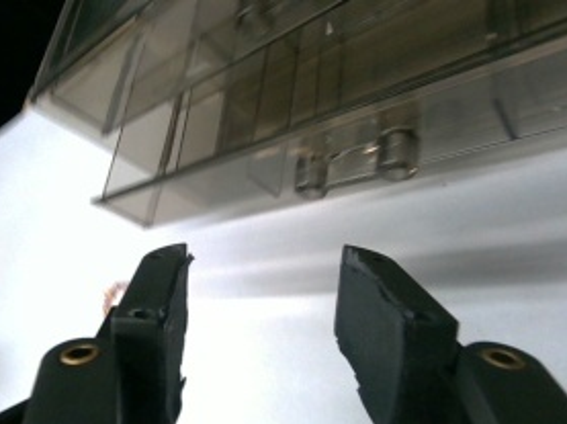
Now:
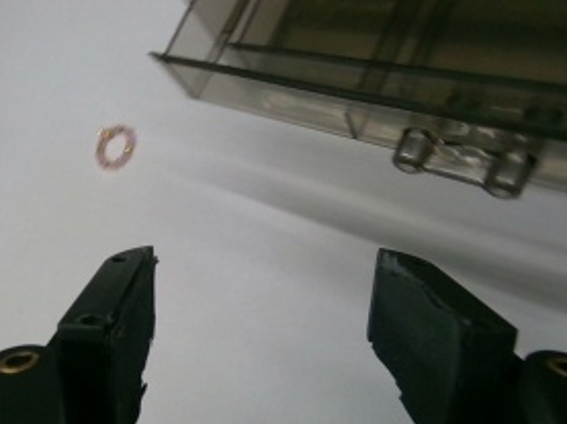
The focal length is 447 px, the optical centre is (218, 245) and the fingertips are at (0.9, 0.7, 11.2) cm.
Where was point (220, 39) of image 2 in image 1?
[159, 172]
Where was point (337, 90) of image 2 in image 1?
[234, 151]
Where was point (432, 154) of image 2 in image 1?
[328, 173]
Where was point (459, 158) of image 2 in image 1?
[348, 163]
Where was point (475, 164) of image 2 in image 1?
[363, 161]
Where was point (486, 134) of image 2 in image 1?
[361, 125]
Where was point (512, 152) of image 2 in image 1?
[388, 132]
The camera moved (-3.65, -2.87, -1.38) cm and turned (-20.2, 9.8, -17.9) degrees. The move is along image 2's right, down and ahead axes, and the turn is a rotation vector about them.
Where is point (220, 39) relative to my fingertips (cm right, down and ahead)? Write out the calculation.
Same point in image 1: (159, 172)
Lens distortion: small
Without the rotation = (159, 172) rotated by (20.2, -9.8, 17.9) degrees = (123, -43)
Shift in x = 123 - 220 = -97 px
Pixels from centre = 123 - 218 = -95 px
Depth = (focal length × move right - pixels from centre × move ahead) / shift = (447 × (-3.65) - (-95) × (-1.38)) / (-97) = (-1631.55 - 131.1) / (-97) = -1762.65 / (-97) = 18.2 cm
Right of the camera = (x - centre x) × depth / focal length = (220 - 218) × 18.2 / 447 = 0.1 cm
Down from the camera = (y - centre y) × depth / focal length = (39 - 245) × 18.2 / 447 = -8.4 cm
Offset = (right, down, depth) - fingertips = (0.1, -8.4, 18.2) - (0.9, 0.7, 11.2) = (-0.8, -9.1, 7.0) cm
Between the fingers? no
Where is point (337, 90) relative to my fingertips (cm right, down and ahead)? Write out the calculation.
Same point in image 1: (234, 151)
Lens distortion: small
Without the rotation = (234, 151) rotated by (20.2, -9.8, 17.9) degrees = (214, -34)
Shift in y = -34 - 90 = -124 px
Pixels from centre = -34 - 245 = -279 px
Depth = (focal length × move down - pixels from centre × move ahead) / shift = (447 × (-2.87) - (-279) × (-1.38)) / (-124) = (-1282.89 - 385.02) / (-124) = -1667.91 / (-124) = 13.5 cm
Right of the camera = (x - centre x) × depth / focal length = (337 - 218) × 13.5 / 447 = 3.6 cm
Down from the camera = (y - centre y) × depth / focal length = (90 - 245) × 13.5 / 447 = -4.7 cm
Offset = (right, down, depth) - fingertips = (3.6, -4.7, 13.5) - (0.9, 0.7, 11.2) = (2.7, -5.4, 2.3) cm
Between the fingers? no
